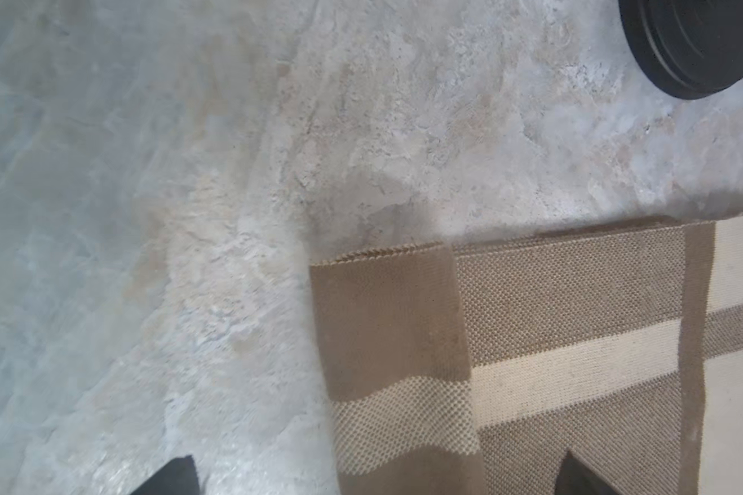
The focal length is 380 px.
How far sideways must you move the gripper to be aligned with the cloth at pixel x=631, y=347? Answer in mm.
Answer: Should be 153 mm right.
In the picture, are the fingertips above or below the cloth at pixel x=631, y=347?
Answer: In the picture, the fingertips are below the cloth at pixel x=631, y=347.
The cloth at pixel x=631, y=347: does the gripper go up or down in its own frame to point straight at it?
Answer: It's down.
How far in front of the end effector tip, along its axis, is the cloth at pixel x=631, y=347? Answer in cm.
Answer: 11.9 cm along the approach axis.
